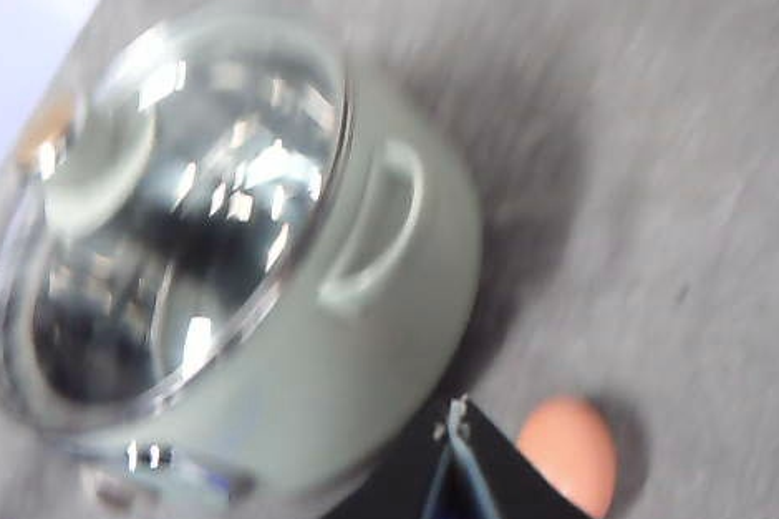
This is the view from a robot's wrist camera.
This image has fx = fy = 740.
Which side of the photo is the lid not on, right or left? right
To correct an aim that landed on the brown egg located at column 567, row 440 when the lid was the target, which way in the image should it move, left or right? left
If the pot located at column 229, row 295 were nudged toward the picture's centre line, which way would it travel, left or right? right
Would a leftward sideways sweep of the gripper, in the camera's view, be the direction that could clip the brown egg located at column 567, row 440? no
